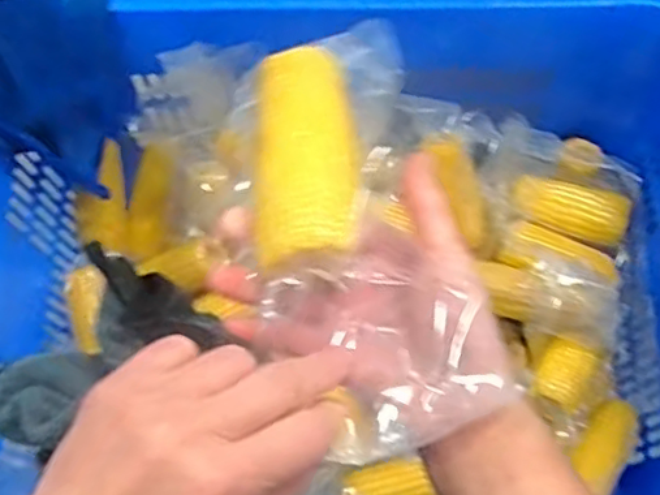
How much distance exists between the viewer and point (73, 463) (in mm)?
285

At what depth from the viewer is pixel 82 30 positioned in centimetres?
62.0

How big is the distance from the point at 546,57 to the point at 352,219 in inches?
17.65

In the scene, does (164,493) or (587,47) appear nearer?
(164,493)

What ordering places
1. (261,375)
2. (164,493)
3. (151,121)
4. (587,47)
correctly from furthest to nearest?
(151,121), (587,47), (261,375), (164,493)

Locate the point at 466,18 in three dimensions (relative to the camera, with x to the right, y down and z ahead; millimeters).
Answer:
(130, -215, 709)

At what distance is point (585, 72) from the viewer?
680mm

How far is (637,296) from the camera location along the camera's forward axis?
69.4 centimetres

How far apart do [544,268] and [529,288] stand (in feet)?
0.070

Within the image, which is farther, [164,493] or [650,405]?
[650,405]

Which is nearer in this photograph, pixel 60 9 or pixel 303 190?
pixel 303 190

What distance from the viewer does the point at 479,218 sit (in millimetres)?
708

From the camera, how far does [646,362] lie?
0.677m

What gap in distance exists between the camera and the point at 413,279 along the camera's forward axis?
1.121 ft

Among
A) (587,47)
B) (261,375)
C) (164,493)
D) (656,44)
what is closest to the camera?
(164,493)

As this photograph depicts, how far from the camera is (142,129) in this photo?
2.400 ft

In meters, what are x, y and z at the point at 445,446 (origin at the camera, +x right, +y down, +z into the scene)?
(0.053, 0.090, 0.334)

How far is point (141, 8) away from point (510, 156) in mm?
336

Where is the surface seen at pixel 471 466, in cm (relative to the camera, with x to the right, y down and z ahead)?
(6.3, 9.7, 32.5)

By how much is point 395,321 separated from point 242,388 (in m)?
0.087

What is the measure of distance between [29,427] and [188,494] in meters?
0.099

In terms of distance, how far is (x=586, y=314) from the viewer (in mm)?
652

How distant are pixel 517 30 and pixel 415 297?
0.442m
